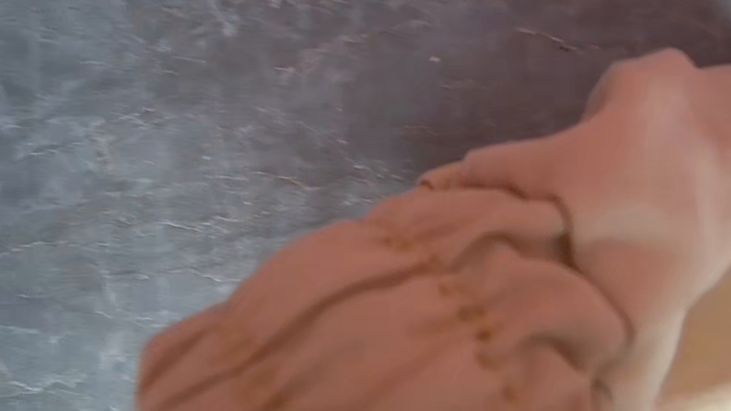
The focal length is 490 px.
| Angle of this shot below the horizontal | 77 degrees |
